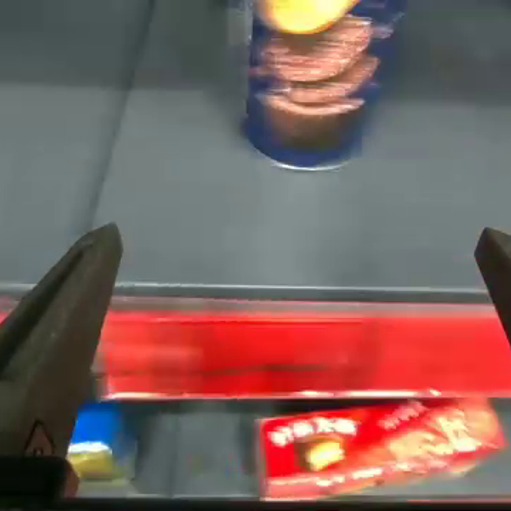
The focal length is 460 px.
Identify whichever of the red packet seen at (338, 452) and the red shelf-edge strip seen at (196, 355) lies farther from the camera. the red packet
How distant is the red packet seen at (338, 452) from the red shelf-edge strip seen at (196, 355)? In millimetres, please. 316 millimetres
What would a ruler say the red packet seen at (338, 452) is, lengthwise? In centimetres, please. 24.4 centimetres
